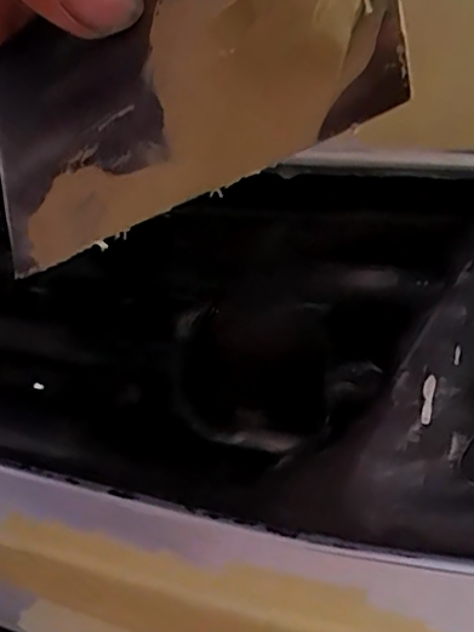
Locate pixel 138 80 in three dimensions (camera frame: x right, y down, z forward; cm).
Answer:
(-2.5, -6.0, 17.6)

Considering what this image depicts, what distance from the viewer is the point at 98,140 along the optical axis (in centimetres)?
18.7

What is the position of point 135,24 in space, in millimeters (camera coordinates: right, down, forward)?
(-26, -75, 175)

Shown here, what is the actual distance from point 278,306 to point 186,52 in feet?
0.480

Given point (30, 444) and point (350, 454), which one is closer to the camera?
point (350, 454)

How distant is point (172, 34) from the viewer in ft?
0.558

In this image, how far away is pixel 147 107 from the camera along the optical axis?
175mm

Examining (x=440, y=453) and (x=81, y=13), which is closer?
(x=81, y=13)

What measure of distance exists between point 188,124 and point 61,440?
0.711 ft

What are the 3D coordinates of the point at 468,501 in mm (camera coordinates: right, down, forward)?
(88, 70, 273)

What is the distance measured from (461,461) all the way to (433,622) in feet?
0.193

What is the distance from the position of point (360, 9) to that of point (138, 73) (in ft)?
0.207

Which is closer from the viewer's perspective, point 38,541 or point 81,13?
point 81,13

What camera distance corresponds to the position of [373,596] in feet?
0.914

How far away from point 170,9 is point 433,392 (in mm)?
167

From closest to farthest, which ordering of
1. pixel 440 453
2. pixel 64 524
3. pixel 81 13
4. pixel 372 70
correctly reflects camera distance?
pixel 372 70, pixel 81 13, pixel 440 453, pixel 64 524

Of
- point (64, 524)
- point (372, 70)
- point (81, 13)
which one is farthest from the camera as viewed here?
point (64, 524)

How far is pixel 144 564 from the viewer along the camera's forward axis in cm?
31.5

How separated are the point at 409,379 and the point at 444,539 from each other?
0.064m

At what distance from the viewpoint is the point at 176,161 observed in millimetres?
171

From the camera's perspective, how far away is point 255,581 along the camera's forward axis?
29.5 cm

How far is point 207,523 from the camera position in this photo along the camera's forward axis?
1.015ft

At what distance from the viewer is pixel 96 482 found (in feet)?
1.097
